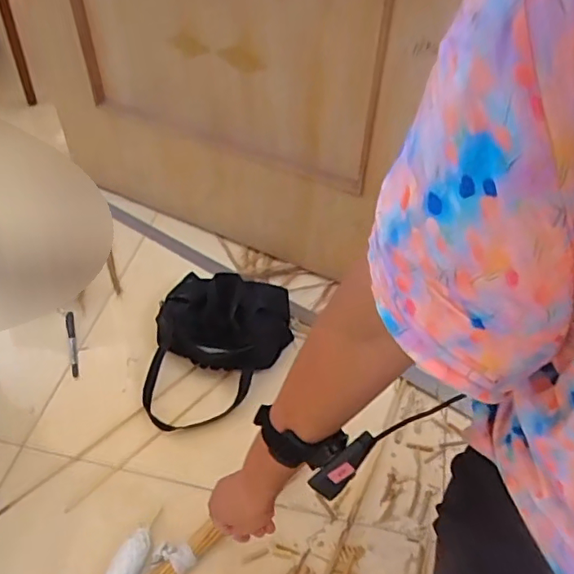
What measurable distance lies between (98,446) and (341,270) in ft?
1.571

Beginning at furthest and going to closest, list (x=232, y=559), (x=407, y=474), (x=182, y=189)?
(x=182, y=189) → (x=407, y=474) → (x=232, y=559)

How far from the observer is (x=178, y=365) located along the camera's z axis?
83.8 cm

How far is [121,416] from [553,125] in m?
0.730

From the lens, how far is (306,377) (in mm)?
434

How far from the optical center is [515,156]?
7.99 inches

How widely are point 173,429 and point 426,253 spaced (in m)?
0.620

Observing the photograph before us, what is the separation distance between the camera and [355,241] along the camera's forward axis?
3.024 ft

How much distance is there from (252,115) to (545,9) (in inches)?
29.11

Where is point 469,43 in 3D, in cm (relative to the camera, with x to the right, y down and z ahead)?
(6.3, -8.3, 21.1)

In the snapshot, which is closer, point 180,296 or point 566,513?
point 566,513

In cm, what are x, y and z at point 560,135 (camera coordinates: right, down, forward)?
(8.8, -4.8, 19.4)

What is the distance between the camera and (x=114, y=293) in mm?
978

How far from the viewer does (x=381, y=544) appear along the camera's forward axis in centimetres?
67.1

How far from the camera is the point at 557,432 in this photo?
282 mm

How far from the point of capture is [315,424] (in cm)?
46.7

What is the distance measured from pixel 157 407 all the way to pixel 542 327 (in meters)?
0.650

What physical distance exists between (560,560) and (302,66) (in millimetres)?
691

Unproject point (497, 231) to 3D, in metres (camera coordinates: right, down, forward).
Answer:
(0.079, -0.020, 0.220)

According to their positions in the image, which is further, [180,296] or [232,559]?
[180,296]

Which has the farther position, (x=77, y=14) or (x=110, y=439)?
(x=77, y=14)

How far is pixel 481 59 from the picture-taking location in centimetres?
20.4

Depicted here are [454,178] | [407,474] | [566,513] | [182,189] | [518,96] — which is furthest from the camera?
[182,189]
